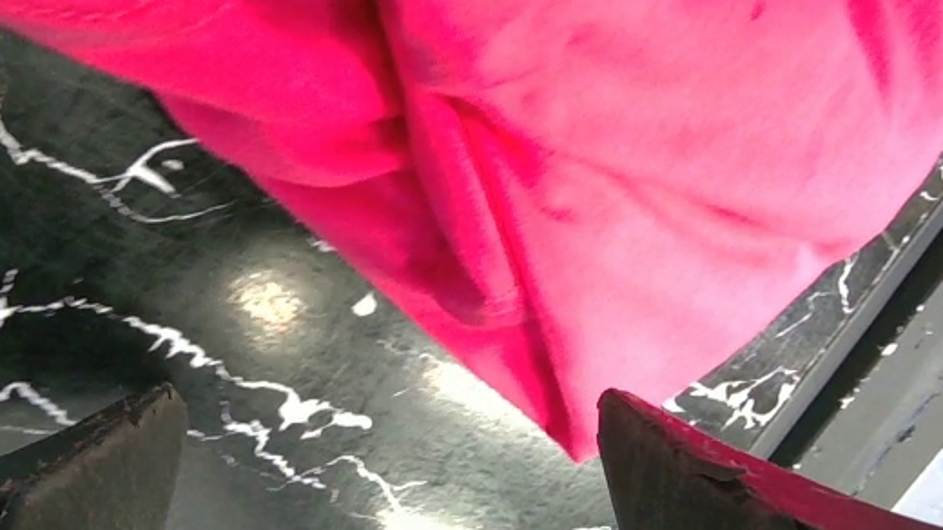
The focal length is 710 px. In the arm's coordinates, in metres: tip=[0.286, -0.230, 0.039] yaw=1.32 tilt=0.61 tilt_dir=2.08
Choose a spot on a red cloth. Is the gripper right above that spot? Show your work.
Red cloth: pixel (592, 111)
Where the gripper would land: (342, 346)
Error right in the image ≈ 0.024 m
Error up in the image ≈ 0.063 m
Image right, in the arm's axes = (cos(yaw), sin(yaw)) = (cos(1.32), sin(1.32)) = (0.248, 0.969)
Image up, in the arm's axes = (-sin(yaw), cos(yaw)) = (-0.969, 0.248)
Move = error right × image right + error up × image up = 0.024 × (0.248, 0.969) + 0.063 × (-0.969, 0.248) = (-0.055, 0.039) m
New position = tip + move = (0.286, -0.230) + (-0.055, 0.039) = (0.231, -0.191) m
Distance to move = √((-0.055)² + 0.039²) = 0.067 m
Lined up (within 0.02 m)? 0.067 ≥ 0.02, so no
